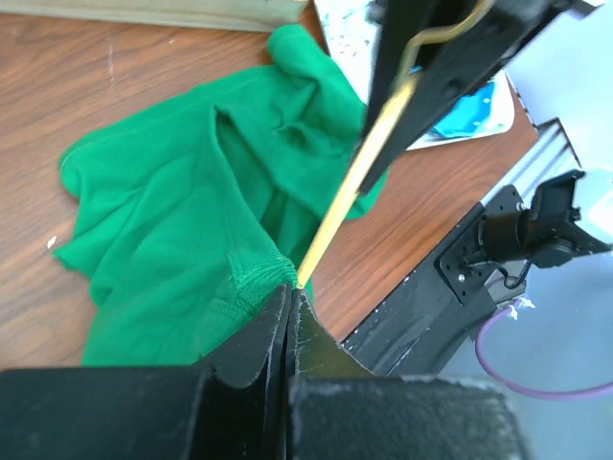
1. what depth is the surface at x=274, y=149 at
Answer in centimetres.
34.4
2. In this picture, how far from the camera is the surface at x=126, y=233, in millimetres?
274
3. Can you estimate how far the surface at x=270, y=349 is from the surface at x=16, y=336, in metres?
0.275
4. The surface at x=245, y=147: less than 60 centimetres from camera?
Yes
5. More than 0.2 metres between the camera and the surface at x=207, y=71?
Yes
